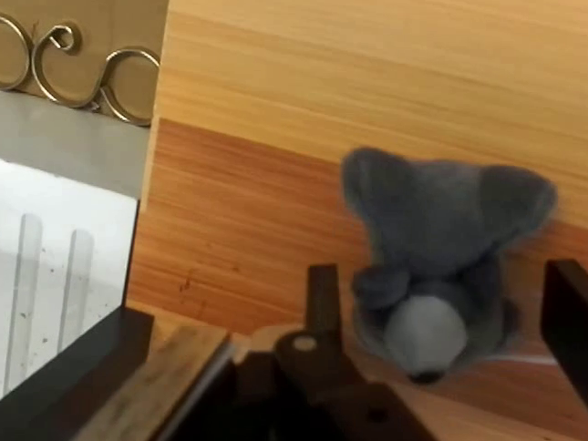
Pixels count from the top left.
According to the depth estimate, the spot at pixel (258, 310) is 22 cm from the camera.
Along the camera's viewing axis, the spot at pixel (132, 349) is 21 cm out.
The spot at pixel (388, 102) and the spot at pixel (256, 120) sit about 4 cm from each other.
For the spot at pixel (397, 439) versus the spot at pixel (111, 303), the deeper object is the spot at pixel (111, 303).
